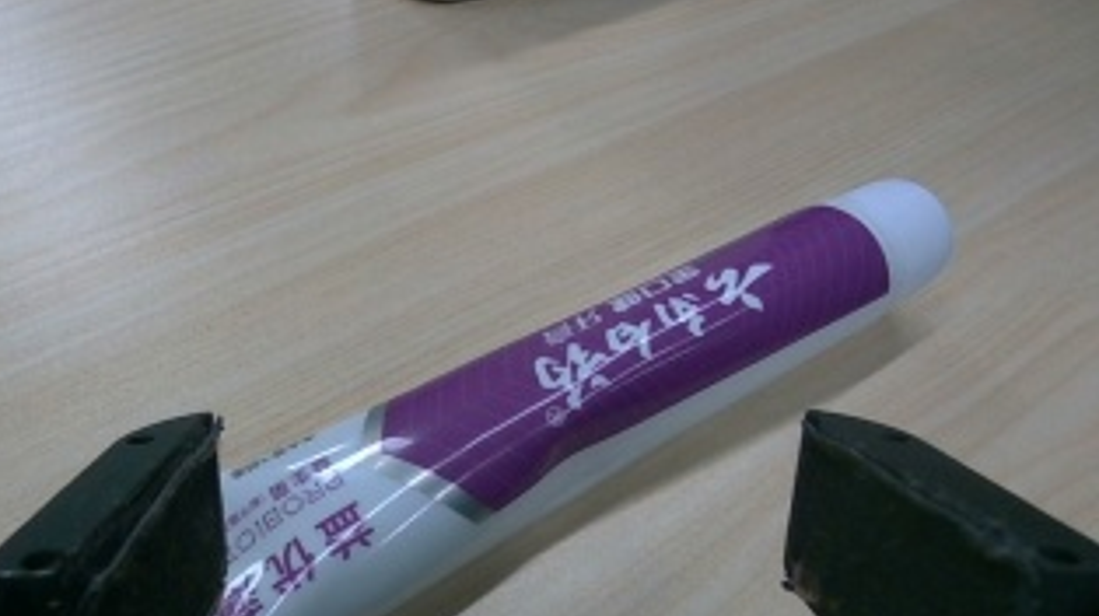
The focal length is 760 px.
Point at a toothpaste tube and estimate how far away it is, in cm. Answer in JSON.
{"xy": [372, 505], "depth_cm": 12.6}
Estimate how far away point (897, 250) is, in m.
0.157
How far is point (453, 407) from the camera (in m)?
0.135
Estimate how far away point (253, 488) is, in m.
0.133
